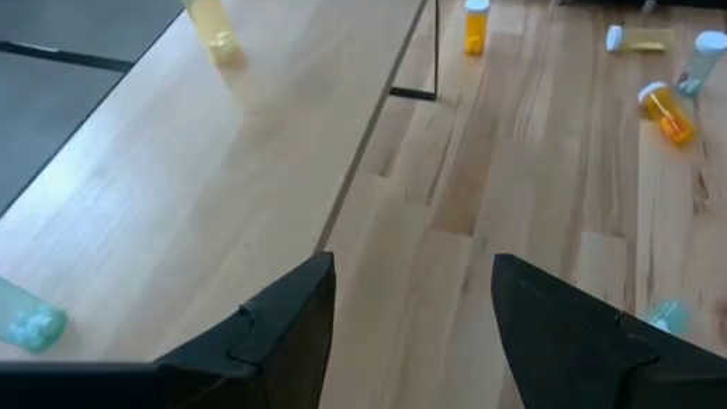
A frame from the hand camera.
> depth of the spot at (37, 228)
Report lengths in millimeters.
271mm
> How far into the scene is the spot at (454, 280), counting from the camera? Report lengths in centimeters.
37.1cm
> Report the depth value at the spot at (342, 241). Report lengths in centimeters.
40.6cm
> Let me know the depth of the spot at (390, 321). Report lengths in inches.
14.2in
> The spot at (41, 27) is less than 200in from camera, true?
yes
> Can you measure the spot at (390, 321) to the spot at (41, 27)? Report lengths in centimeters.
266.3cm
